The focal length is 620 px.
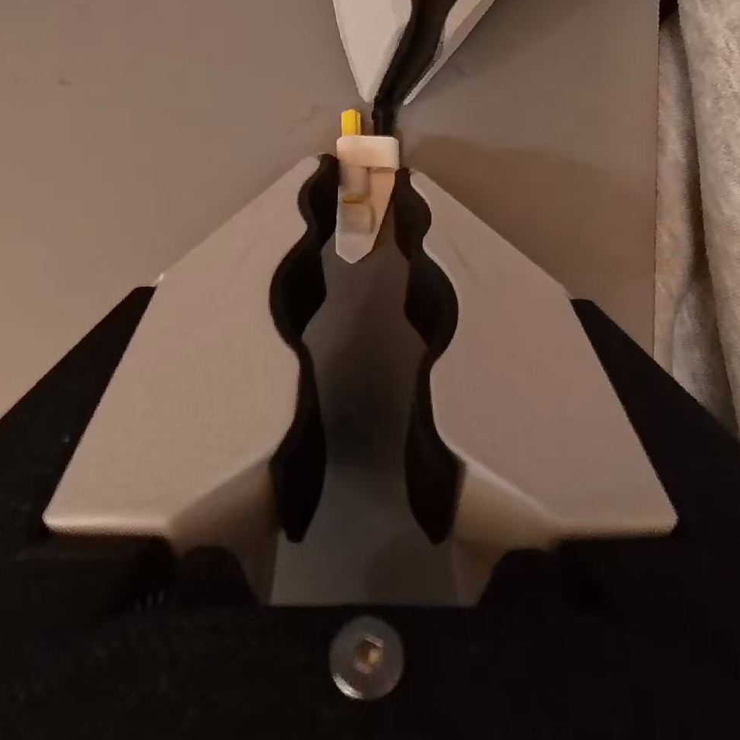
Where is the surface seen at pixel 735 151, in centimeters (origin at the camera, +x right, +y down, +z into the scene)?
(8.8, -5.4, 14.0)

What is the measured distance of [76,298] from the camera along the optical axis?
13.8 centimetres

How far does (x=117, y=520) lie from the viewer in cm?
6.9

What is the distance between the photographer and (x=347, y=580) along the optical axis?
0.147 metres

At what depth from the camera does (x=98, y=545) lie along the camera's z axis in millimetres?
68

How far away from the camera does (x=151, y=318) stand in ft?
0.298

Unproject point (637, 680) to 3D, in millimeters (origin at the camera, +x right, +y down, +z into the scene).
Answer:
(21, 23, 55)

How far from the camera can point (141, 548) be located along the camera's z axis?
0.222 feet

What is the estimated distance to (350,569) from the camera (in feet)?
0.484

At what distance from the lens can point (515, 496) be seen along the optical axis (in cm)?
7.1

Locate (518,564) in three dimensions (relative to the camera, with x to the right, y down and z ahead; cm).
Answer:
(1.4, 1.8, 6.5)

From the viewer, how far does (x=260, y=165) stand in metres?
0.143
